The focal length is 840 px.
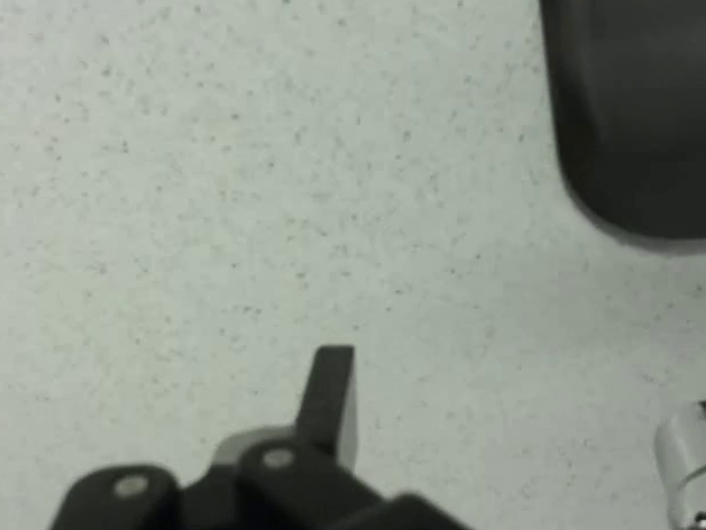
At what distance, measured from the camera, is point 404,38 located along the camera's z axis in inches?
9.84

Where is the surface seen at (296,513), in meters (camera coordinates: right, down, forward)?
(-0.007, 0.031, 0.105)

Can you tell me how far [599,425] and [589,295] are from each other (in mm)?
64

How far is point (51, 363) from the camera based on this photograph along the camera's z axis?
1.153 ft

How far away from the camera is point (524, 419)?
33.0 cm

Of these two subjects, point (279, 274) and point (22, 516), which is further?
point (22, 516)

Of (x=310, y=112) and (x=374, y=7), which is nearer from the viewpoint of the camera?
(x=374, y=7)

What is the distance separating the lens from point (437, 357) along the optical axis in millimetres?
319

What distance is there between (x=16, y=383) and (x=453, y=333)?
7.29 inches

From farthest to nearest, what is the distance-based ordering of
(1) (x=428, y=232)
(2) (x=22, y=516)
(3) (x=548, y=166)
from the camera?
(2) (x=22, y=516)
(1) (x=428, y=232)
(3) (x=548, y=166)

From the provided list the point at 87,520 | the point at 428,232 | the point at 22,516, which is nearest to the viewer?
the point at 87,520

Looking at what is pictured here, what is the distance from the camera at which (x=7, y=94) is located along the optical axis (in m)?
0.28

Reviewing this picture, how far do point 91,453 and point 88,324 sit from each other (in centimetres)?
7.5

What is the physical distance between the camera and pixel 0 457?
1.282ft

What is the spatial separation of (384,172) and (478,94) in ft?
0.14

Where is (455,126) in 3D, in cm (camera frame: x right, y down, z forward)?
(3.3, -4.4, 26.4)

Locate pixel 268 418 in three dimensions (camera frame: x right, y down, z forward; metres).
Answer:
(-0.034, 0.063, 0.351)

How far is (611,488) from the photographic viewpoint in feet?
1.13

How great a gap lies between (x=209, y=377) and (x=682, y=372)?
18.4 centimetres

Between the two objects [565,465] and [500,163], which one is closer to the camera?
[500,163]

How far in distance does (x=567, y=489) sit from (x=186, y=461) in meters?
0.17

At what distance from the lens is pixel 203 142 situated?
0.28m

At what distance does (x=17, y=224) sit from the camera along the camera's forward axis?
0.31 m
